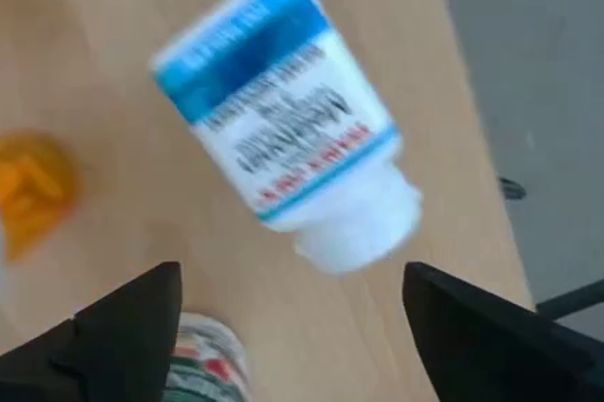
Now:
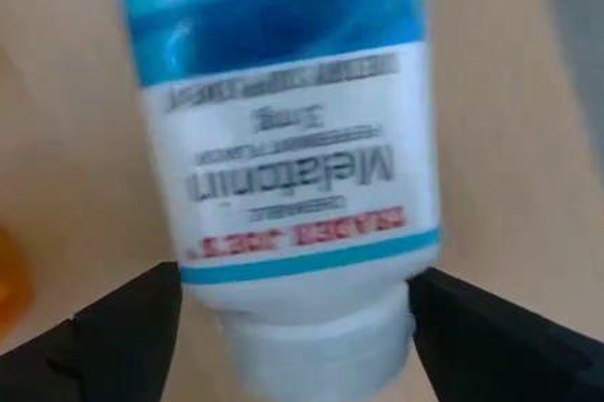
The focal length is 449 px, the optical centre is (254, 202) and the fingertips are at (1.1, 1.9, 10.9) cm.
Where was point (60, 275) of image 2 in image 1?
[105, 186]
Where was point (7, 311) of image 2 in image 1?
[62, 208]
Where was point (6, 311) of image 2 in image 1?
[61, 208]
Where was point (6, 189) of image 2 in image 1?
[69, 119]
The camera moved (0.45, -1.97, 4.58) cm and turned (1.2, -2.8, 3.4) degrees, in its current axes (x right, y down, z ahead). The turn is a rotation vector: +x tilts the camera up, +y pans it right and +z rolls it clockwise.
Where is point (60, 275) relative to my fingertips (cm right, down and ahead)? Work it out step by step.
In image 1: (105, 186)
Lens distortion: small
With the camera's turn undone = (105, 186) rotated by (-1.2, 2.8, -3.4) degrees = (129, 204)
Parallax in y = 204 - 275 = -71 px
Pixels from centre = 204 - 202 = 2 px
Depth = (focal length · move down - pixels from centre · move ahead) / parallax = (449 · (-1.97) - 2 · 4.58) / (-71) = (-884.53 - 9.16) / (-71) = -893.69 / (-71) = 12.6 cm
Right of the camera = (x - centre x) · depth / focal length = (60 - 254) · 12.6 / 449 = -5.4 cm
Down from the camera = (y - centre y) · depth / focal length = (275 - 202) · 12.6 / 449 = 2.0 cm
Offset = (right, down, depth) - fingertips = (-5.4, 2.0, 12.6) - (1.1, 1.9, 10.9) = (-6.5, 0.1, 1.7) cm
Would closing now pinch that exact spot? no
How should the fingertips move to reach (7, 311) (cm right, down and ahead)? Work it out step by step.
In image 1: (62, 208)
Lens distortion: small
With the camera's turn undone = (62, 208) rotated by (-1.2, 2.8, -3.4) degrees = (88, 228)
Parallax in y = 228 - 311 = -83 px
Pixels from centre = 228 - 202 = 26 px
Depth = (focal length · move down - pixels from centre · move ahead) / parallax = (449 · (-1.97) - 26 · 4.58) / (-83) = (-884.53 - 119.08) / (-83) = -1003.61 / (-83) = 12.1 cm
Right of the camera = (x - centre x) · depth / focal length = (7 - 254) · 12.1 / 449 = -6.7 cm
Down from the camera = (y - centre y) · depth / focal length = (311 - 202) · 12.1 / 449 = 2.9 cm
Offset = (right, down, depth) - fingertips = (-6.7, 2.9, 12.1) - (1.1, 1.9, 10.9) = (-7.8, 1.0, 1.2) cm
Would closing now pinch that exact spot? no
